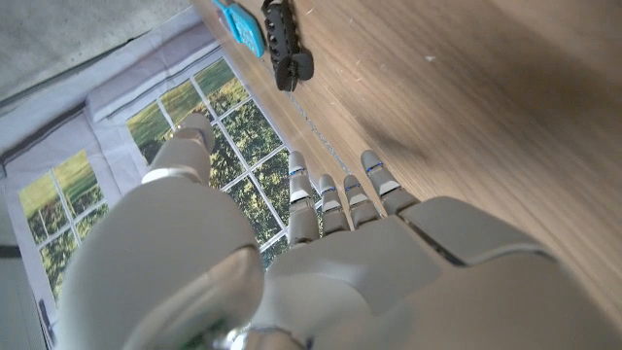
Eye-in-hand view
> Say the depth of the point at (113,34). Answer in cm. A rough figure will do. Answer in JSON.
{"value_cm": 82}
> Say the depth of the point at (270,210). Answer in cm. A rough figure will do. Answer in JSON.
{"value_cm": 61}
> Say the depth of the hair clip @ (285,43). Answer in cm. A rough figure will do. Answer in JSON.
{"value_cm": 22}
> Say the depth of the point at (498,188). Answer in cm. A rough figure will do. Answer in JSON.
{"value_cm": 13}
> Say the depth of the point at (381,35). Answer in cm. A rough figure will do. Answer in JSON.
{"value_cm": 14}
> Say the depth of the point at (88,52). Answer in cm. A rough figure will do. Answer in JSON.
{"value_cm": 81}
